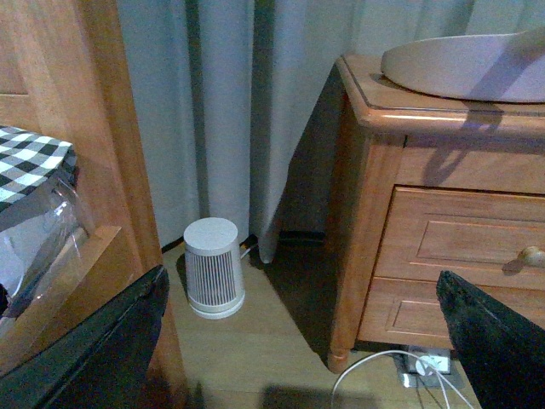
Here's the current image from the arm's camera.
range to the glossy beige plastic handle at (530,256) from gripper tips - 17 inches.
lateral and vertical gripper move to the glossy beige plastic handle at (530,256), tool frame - 12 inches right and 7 inches down.
